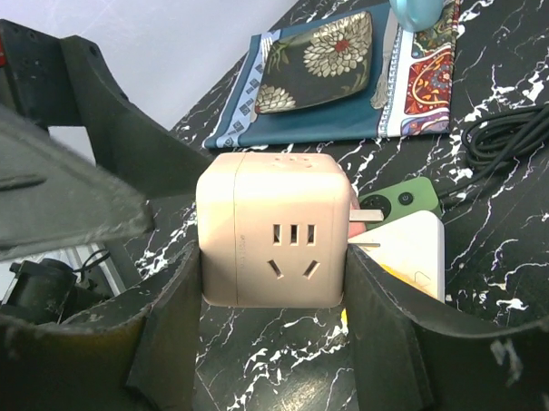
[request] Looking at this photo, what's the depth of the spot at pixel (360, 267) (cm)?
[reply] 11.5cm, roughly.
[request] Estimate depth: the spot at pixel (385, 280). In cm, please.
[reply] It's 10.1cm away.
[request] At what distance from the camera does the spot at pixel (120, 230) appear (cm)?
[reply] Roughly 11.6cm from the viewpoint.
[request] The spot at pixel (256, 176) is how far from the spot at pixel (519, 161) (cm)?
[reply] Approximately 37.4cm.
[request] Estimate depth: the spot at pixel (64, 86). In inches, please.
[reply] The spot at pixel (64, 86) sits about 7.9in away.
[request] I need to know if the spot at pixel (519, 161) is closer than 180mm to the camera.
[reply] No
